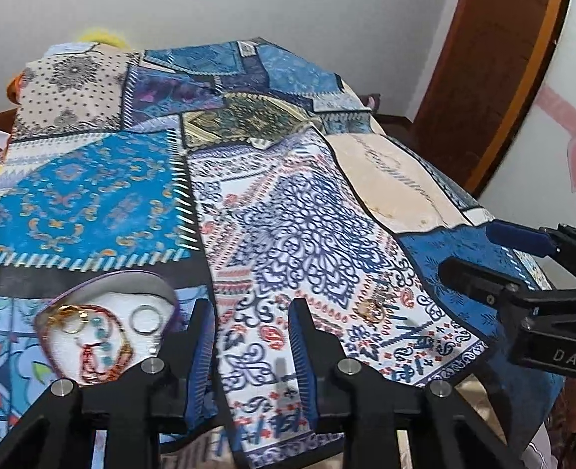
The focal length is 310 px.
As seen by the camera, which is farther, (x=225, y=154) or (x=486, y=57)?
(x=486, y=57)

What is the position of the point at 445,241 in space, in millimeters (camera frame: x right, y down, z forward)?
(158, 7, 278)

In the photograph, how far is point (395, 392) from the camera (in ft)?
0.24

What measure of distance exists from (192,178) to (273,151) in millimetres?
105

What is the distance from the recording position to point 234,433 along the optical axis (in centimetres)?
12.6

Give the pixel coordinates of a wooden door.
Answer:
(501, 44)

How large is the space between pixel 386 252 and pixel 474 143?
6.037 feet

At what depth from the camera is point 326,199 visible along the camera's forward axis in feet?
0.88

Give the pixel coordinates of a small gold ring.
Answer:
(371,309)

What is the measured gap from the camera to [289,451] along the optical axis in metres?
0.12

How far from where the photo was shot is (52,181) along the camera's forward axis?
9.55 inches

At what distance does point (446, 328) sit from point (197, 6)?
1.50 metres

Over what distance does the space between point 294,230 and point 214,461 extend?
6.51 inches

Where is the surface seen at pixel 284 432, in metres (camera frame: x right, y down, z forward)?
(0.001, 0.096, 0.128)

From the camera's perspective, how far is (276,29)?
131.5 centimetres

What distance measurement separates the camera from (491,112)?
4.717ft

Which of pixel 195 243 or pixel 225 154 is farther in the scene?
pixel 225 154

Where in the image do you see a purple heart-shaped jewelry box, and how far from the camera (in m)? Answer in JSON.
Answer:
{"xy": [112, 288], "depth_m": 0.182}

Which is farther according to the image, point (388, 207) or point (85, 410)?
point (388, 207)

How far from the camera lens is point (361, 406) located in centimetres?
6.6
